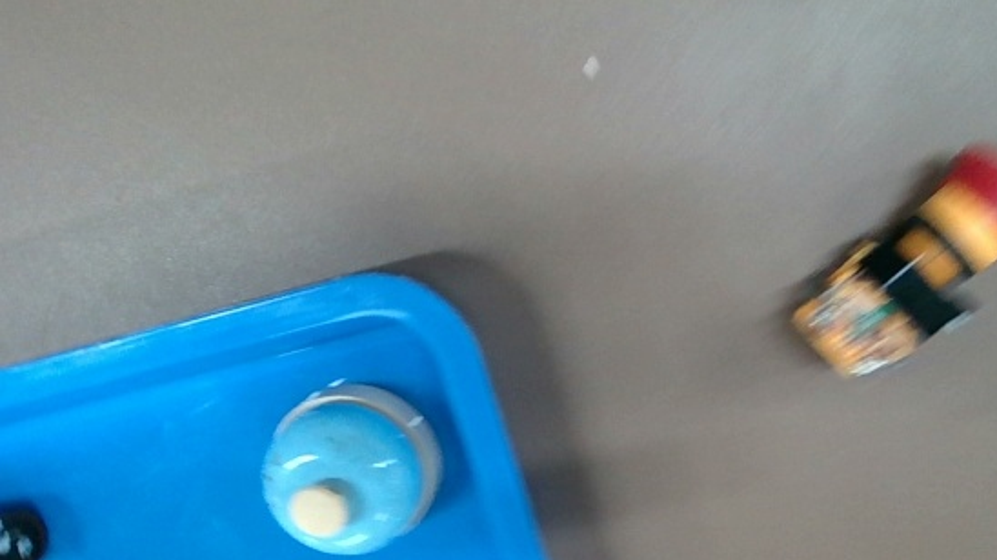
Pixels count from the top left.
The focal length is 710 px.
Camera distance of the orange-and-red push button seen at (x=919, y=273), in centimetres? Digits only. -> 22.2
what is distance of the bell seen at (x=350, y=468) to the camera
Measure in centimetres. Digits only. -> 24.8
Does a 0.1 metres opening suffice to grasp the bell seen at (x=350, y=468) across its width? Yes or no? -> Yes.
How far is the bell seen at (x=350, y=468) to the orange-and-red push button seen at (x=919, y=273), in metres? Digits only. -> 0.201
